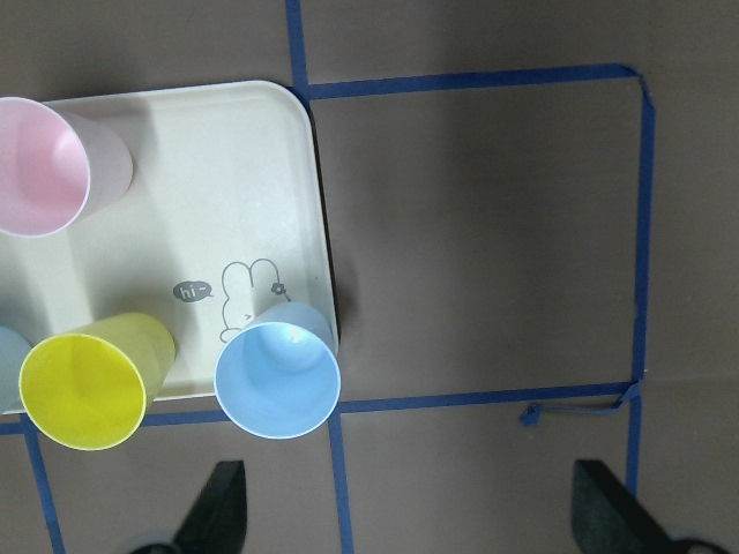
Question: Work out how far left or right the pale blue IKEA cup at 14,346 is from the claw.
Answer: left: 27.0 centimeters

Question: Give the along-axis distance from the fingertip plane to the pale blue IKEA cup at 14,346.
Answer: roughly 21.9 centimeters

